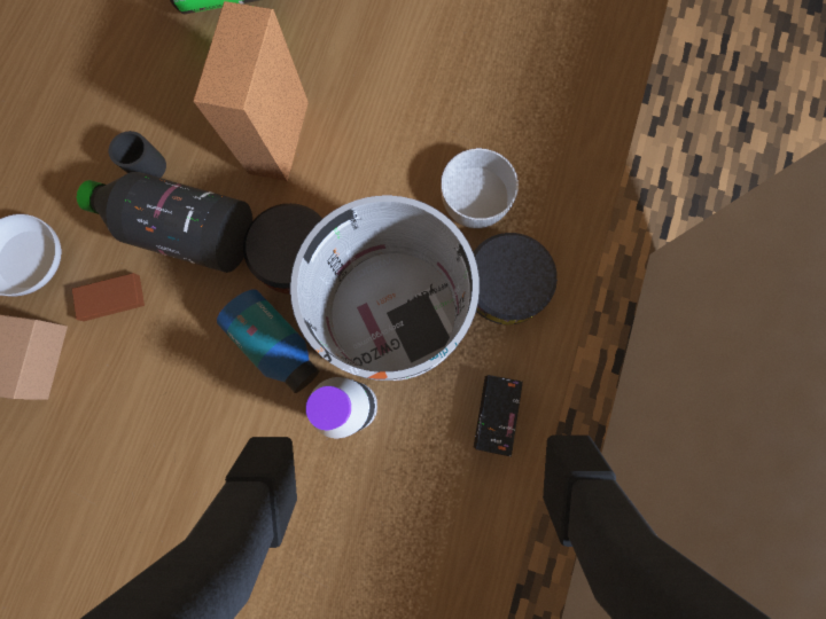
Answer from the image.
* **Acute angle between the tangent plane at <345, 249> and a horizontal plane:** 87°
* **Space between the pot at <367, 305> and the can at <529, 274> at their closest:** 0.7 centimetres
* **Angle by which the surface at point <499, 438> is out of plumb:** 90°
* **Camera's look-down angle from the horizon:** 79°
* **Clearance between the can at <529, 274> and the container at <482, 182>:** 1.6 centimetres
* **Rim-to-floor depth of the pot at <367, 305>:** 11.9 centimetres
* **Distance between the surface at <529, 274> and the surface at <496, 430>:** 14.6 centimetres
